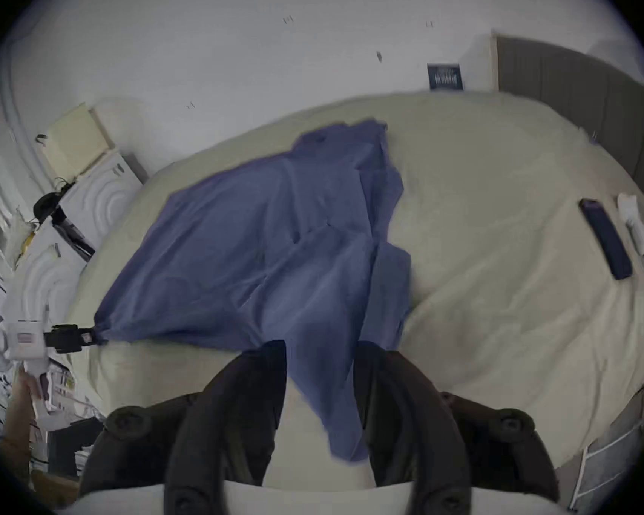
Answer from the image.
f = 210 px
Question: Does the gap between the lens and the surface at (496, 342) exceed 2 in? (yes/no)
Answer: Yes.

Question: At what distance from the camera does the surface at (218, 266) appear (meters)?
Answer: About 0.264 m.

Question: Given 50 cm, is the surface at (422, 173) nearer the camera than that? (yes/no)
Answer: Yes.

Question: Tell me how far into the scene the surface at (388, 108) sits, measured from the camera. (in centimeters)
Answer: About 52.0 cm.

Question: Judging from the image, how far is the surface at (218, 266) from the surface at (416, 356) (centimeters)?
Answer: About 25.1 cm.

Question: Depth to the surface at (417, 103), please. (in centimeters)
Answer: About 51.1 cm.

